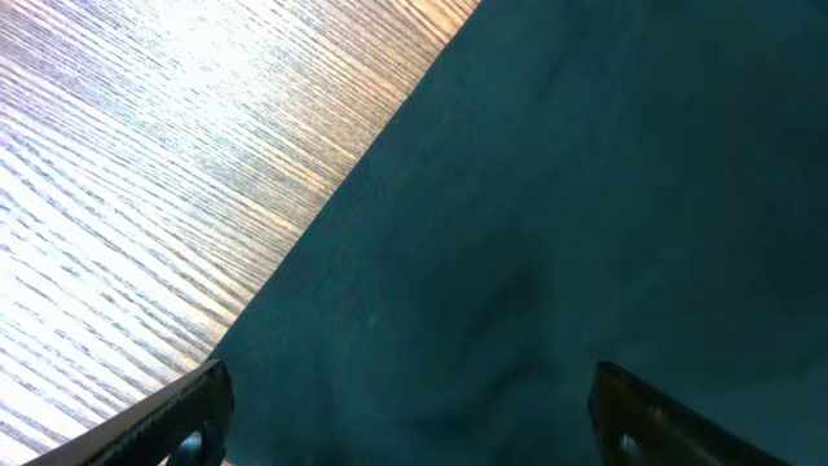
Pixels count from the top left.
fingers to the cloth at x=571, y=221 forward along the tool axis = 9 centimeters
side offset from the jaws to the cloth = right 7 centimeters
